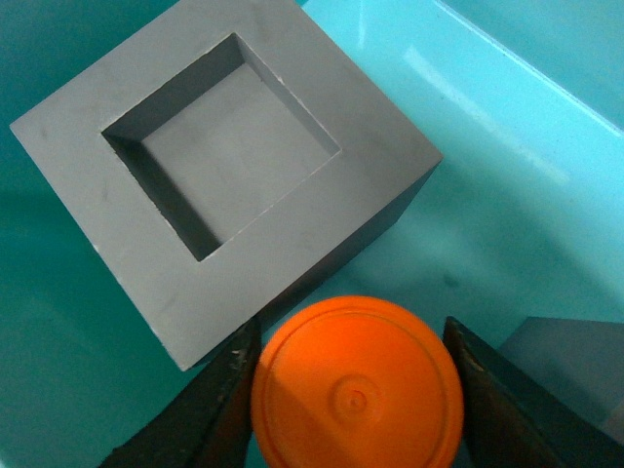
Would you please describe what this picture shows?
Dark gripper fingers are on either side of a round orange object, with a grey block that has a square recess and part of another grey object nearby, all over a teal, bin-like surface.
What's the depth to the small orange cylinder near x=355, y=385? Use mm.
about 82 mm
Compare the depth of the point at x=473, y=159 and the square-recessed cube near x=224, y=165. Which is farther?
the point at x=473, y=159
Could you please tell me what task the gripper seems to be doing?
Moving a round orange object
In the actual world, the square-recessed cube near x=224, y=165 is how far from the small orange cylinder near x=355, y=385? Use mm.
about 76 mm
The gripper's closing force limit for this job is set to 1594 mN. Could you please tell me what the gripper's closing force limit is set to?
1594 mN
